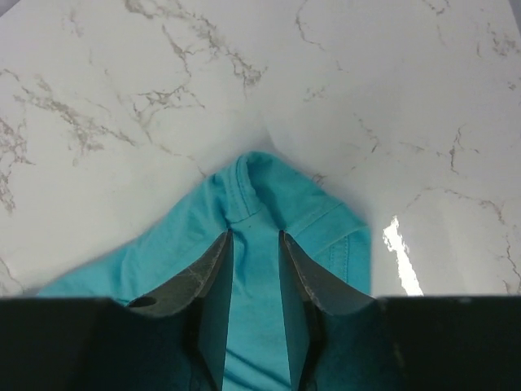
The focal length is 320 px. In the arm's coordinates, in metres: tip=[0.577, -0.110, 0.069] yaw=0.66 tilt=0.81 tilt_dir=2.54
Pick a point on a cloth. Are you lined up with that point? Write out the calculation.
Cloth: pixel (257, 197)
Spot straight below the gripper: (275, 225)
Offset right in the image ≈ -0.010 m
Offset up in the image ≈ 0.017 m
Image right, in the arm's axes = (cos(yaw), sin(yaw)) = (cos(0.66), sin(0.66)) = (0.790, 0.613)
Image up, in the arm's axes = (-sin(yaw), cos(yaw)) = (-0.613, 0.790)
Move = offset right × image right + offset up × image up = -0.010 × (0.790, 0.613) + 0.017 × (-0.613, 0.790) = (-0.018, 0.007) m
Goal = tip + move = (0.577, -0.110) + (-0.018, 0.007) = (0.559, -0.103) m
Distance to move = √((-0.018)² + 0.007²) = 0.019 m
Lined up (within 0.02 m)? 0.019 < 0.02, so yes
